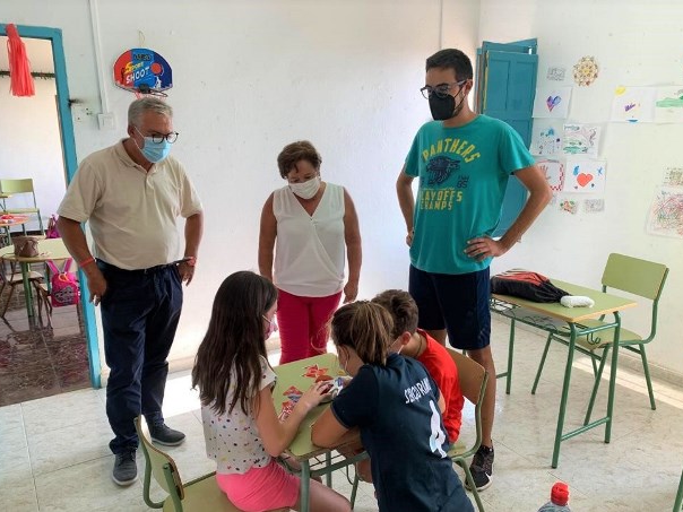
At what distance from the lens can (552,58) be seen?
374 cm

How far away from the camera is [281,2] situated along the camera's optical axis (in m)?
3.32

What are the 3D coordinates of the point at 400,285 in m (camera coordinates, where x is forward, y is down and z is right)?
(4.33, 0.25, 0.50)

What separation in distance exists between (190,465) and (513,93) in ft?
10.5

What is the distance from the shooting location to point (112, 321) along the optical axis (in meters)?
2.22

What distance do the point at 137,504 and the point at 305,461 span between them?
3.93 ft

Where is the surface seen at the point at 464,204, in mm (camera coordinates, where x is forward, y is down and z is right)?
(2105, -212, 500)

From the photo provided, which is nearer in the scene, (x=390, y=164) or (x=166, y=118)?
(x=166, y=118)

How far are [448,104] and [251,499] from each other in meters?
1.59

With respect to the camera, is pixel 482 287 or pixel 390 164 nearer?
pixel 482 287

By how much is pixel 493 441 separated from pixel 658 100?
2248mm

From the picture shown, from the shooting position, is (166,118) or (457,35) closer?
(166,118)

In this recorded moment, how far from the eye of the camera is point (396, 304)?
172 cm

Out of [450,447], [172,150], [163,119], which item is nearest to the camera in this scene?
[450,447]

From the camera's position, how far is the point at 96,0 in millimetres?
2792

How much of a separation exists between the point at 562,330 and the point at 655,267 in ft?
2.45

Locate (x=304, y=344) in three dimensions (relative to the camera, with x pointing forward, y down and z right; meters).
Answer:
(2.42, 0.41, -0.17)

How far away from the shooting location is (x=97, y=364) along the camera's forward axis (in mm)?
3163

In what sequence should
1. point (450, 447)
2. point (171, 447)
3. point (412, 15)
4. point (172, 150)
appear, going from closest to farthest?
1. point (450, 447)
2. point (171, 447)
3. point (172, 150)
4. point (412, 15)

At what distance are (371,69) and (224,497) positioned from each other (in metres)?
3.11

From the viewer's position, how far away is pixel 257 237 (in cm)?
358

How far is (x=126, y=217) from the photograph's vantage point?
7.12 ft

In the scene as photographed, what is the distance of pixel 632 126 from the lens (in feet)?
10.7
